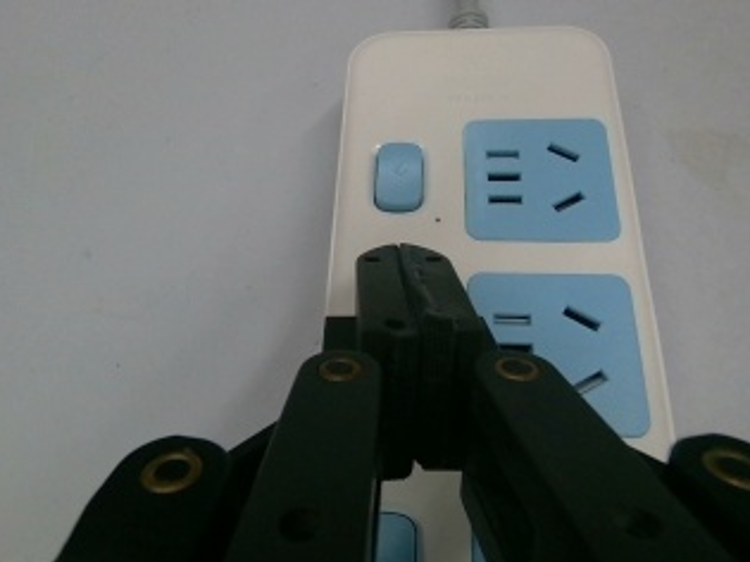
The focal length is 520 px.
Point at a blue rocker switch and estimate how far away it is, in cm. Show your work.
Pixel: (398, 155)
Opposite edges: (377, 177), (422, 177)
Size in pixels = 422 - 377 = 45 px
Actual size ≈ 1.1 cm
Distance = focal length * actual size / size in pixels = 520 * 1.1 / 45 = 12.7 cm
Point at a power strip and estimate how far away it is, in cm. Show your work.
Pixel: (486, 177)
Opposite edges: (332, 244), (641, 244)
Size in pixels = 641 - 332 = 309 px
Actual size ≈ 7.0 cm
Distance = focal length * actual size / size in pixels = 520 * 7.0 / 309 = 11.8 cm
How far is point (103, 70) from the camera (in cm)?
19.1
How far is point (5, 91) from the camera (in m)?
0.192
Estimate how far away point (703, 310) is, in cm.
13.6
